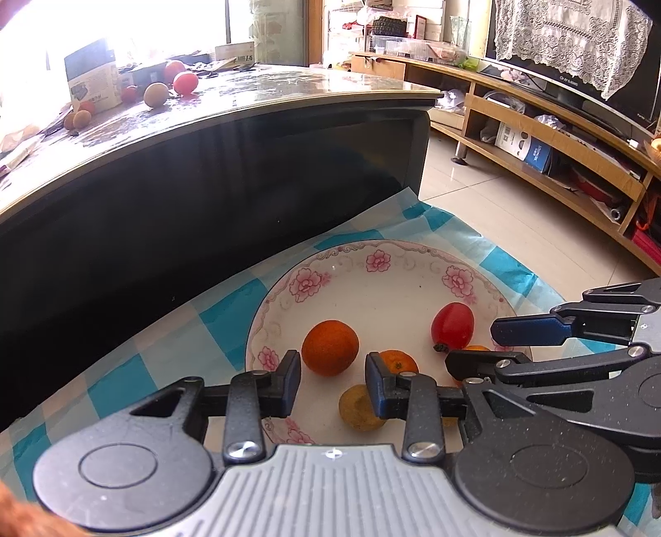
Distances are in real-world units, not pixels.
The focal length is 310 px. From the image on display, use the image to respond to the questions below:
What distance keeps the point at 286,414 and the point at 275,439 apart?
0.047m

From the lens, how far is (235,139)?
0.174 metres

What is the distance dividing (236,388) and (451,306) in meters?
0.153

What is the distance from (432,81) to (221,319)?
1.517 m

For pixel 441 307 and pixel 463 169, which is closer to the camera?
pixel 441 307

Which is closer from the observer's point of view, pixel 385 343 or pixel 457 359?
pixel 457 359

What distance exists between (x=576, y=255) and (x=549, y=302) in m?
0.764

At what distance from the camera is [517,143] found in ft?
2.965

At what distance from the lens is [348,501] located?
0.042 metres

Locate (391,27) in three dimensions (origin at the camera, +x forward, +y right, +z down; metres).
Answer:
(1.197, 0.307, -1.393)

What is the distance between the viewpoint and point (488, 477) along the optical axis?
0.143 feet

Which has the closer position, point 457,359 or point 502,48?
point 457,359

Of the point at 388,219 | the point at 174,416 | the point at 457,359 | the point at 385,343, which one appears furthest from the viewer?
the point at 388,219

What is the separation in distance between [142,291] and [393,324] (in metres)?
0.186

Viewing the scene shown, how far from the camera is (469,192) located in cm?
95.1

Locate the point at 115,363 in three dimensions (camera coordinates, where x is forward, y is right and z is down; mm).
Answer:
(185, -165, 59)

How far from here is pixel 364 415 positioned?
0.154 m

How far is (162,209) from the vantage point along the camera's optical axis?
17.3 cm

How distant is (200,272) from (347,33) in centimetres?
206.5

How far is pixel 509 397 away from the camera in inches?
3.09

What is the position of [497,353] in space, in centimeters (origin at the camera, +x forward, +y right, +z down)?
(13.1, 7.9, 3.2)

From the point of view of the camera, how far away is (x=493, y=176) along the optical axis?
1.060 m

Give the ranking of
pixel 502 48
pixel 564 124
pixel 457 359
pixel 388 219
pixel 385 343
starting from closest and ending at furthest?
pixel 457 359 → pixel 385 343 → pixel 388 219 → pixel 564 124 → pixel 502 48
